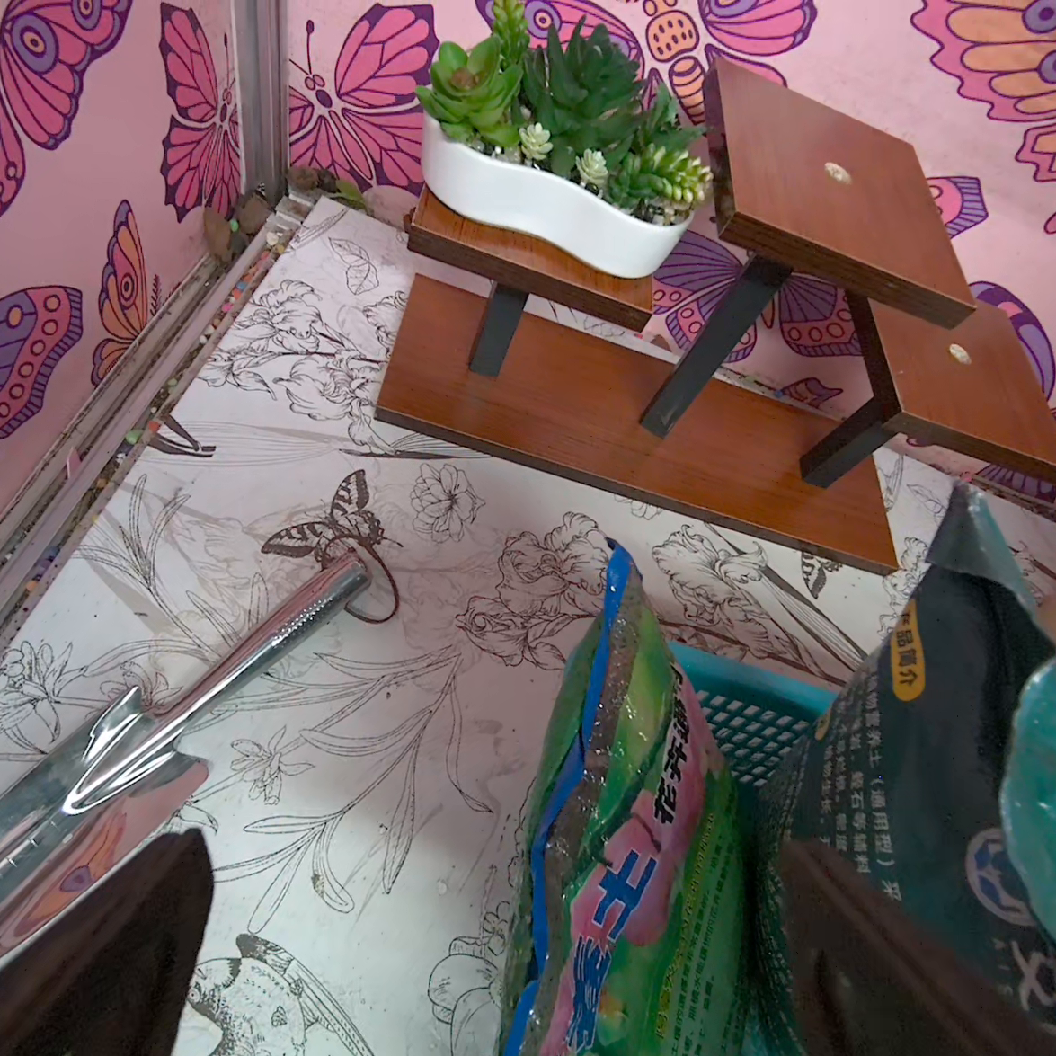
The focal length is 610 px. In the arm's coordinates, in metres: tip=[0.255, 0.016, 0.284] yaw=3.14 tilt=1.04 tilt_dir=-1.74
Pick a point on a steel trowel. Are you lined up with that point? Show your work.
Steel trowel: pixel (81, 776)
Spot straight below the gripper: (358, 910)
Offset right in the image: about -0.140 m
Offset up in the image: about 0.053 m
Image right, in the arm's axes = (cos(yaw), sin(yaw)) = (cos(3.14), sin(3.14)) = (-1.000, 0.002)
Image up, in the arm's axes = (-sin(yaw), cos(yaw)) = (-0.002, -1.000)
Move = offset right * image right + offset up * image up = -0.140 * (-1.000, 0.002) + 0.053 * (-0.002, -1.000) = (0.140, -0.053) m
New position = tip + move = (0.255, 0.016) + (0.140, -0.053) = (0.395, -0.037) m
Distance to move = sqrt(0.140^2 + (-0.053)^2) = 0.150 m
Lined up (within 0.02 m)? 0.150 >= 0.02, so no
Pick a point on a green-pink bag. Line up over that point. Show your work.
Green-pink bag: pixel (630, 840)
Spot straight below the gripper: (358, 910)
Offset right in the image: about 0.072 m
Offset up in the image: about 0.015 m
Image right, in the arm's axes = (cos(yaw), sin(yaw)) = (cos(3.14), sin(3.14)) = (-1.000, 0.002)
Image up, in the arm's axes = (-sin(yaw), cos(yaw)) = (-0.002, -1.000)
Move = offset right * image right + offset up * image up = 0.072 * (-1.000, 0.002) + 0.015 * (-0.002, -1.000) = (-0.072, -0.015) m
New position = tip + move = (0.255, 0.016) + (-0.072, -0.015) = (0.183, 0.001) m
Distance to move = sqrt((-0.072)^2 + (-0.015)^2) = 0.074 m
Lined up already (within 0.02 m)? 0.074 >= 0.02, so no
